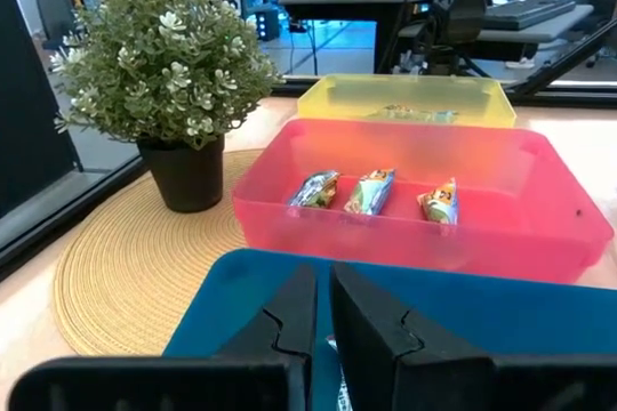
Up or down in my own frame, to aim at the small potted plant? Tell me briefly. Shift up, then it points at the small potted plant.
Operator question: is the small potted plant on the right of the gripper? No
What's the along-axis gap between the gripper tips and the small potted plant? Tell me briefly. Around 21 cm to go.
